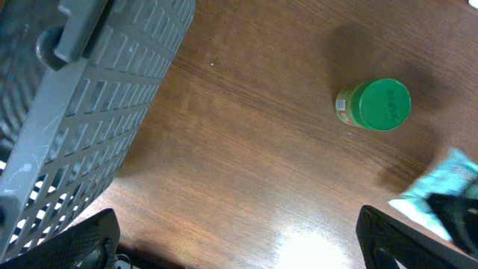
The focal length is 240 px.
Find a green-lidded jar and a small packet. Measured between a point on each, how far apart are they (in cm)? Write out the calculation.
Green-lidded jar: pixel (374, 103), depth ≈ 30.4 cm
Small packet: pixel (449, 179), depth ≈ 36.5 cm
Offset across the image ≈ 18.4 cm
Depth offset = 36.5 - 30.4 = 6.1 cm
Straight-line distance = √(offset across the image² + depth offset²) = √(18.4² + 6.1²) = 19.4 cm
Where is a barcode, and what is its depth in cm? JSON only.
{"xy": [340, 101], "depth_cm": 36.0}
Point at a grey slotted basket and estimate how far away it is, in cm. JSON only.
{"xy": [95, 96], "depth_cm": 18.3}
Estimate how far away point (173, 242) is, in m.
0.421
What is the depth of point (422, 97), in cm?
38.3
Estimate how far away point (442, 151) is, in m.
0.391
